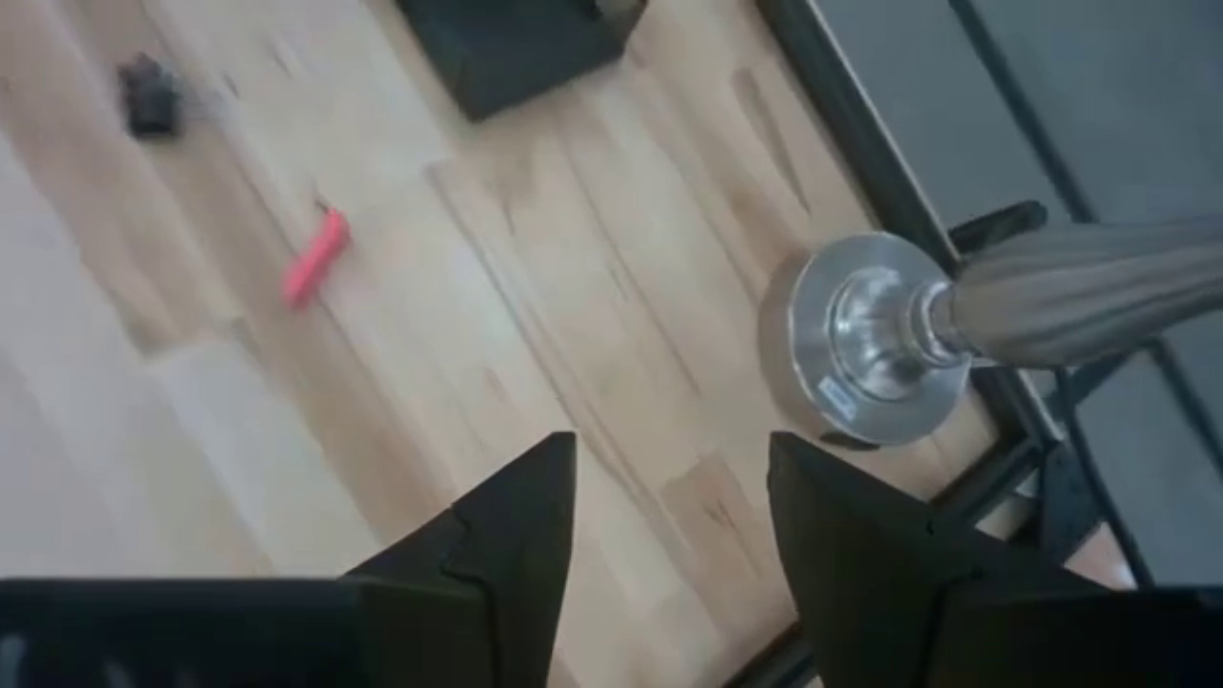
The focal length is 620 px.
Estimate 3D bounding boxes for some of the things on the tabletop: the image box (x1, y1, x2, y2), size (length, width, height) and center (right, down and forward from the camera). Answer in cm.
1. red marker: [283, 208, 352, 308]; [4.7, 1.3, 2.1]; [-14.1, -3.9, 29.7] cm

